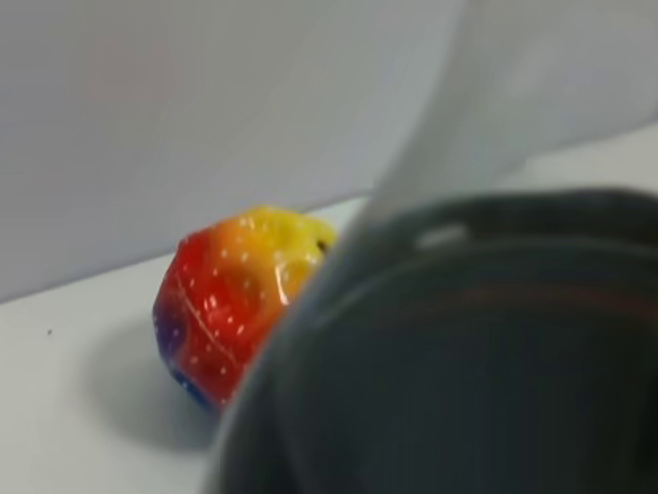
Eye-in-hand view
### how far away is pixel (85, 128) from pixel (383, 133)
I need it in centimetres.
12 cm or so.

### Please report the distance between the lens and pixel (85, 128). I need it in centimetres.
Depth: 33 cm.

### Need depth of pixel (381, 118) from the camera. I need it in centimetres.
Approximately 40 cm.

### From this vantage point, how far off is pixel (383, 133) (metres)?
That's 0.40 m.

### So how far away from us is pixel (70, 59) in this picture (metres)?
That's 0.32 m.

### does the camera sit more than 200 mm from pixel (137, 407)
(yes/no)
Yes.

